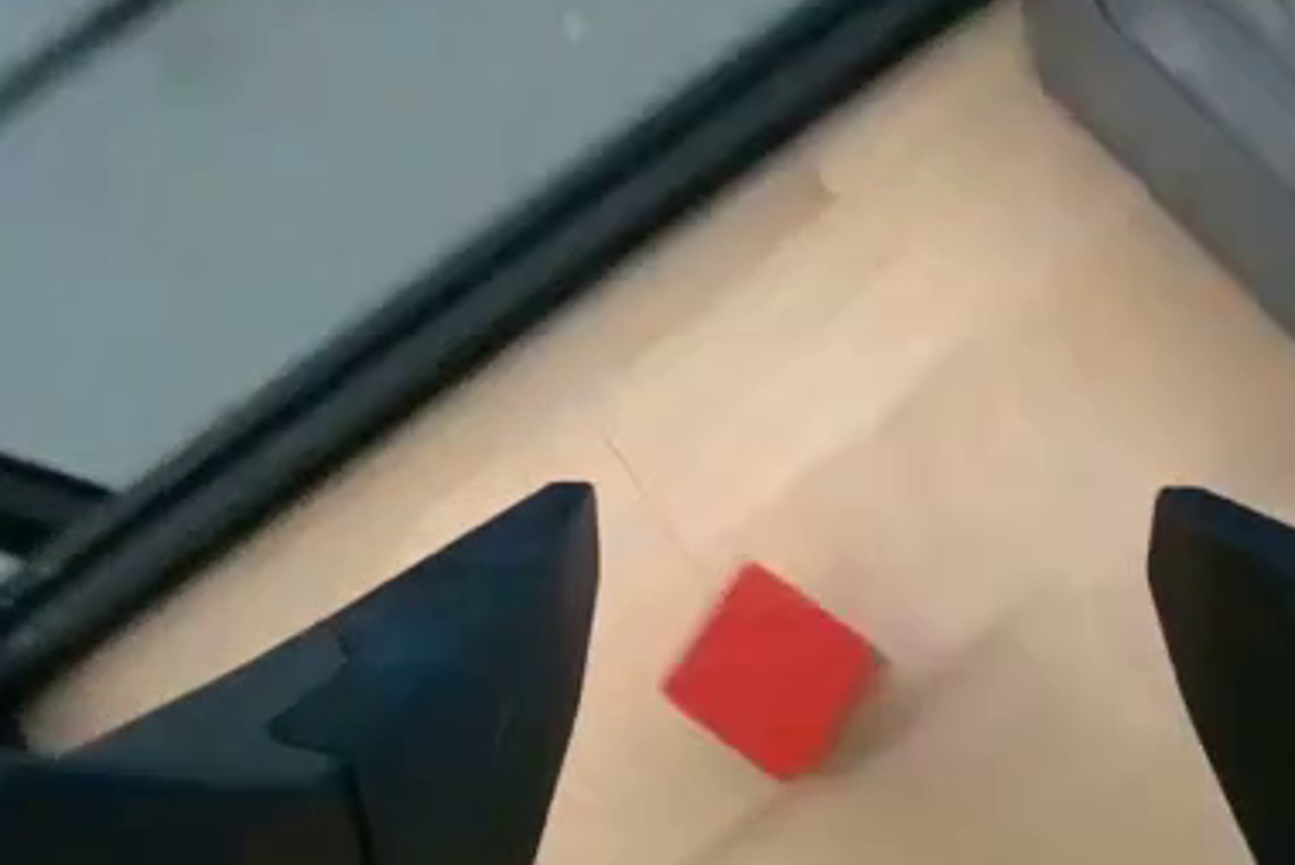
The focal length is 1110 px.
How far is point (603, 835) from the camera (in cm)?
22.2
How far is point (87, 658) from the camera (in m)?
0.250
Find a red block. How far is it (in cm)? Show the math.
Pixel: (777, 671)
Endpoints: (705, 628), (847, 724)
Size in pixels = sqrt((847 - 705)^2 + (724 - 628)^2) = 171 px
Real size: about 3.0 cm
Distance from the camera = focal length * real size / size in pixels = 1110 * 3.0 / 171 = 19.5 cm
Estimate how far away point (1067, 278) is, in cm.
24.1
